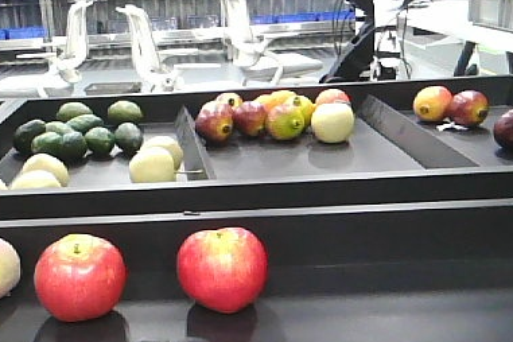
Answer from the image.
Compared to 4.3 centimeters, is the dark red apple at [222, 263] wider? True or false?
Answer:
true
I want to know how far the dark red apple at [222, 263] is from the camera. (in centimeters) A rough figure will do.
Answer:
69 centimeters
